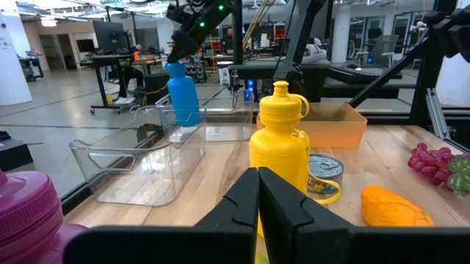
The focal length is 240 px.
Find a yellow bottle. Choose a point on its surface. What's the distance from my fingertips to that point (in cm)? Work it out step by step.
Where the fingertips would meet: at (259, 175), depth ≈ 11.0 cm
Yellow bottle: at (280, 142), depth ≈ 26.0 cm
Forward = object depth - fingertip depth = 26.0 - 11.0 = 15.0 cm
Right of the fingertips ≈ 3.7 cm
Down from the fingertips ≈ -1.0 cm
Total distance = √(forward² + right² + down²) = √(15.0² + 3.7² + (-1.0)²) = 15.5 cm
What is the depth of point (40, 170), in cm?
240.3
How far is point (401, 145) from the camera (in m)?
0.560
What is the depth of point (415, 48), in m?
0.638
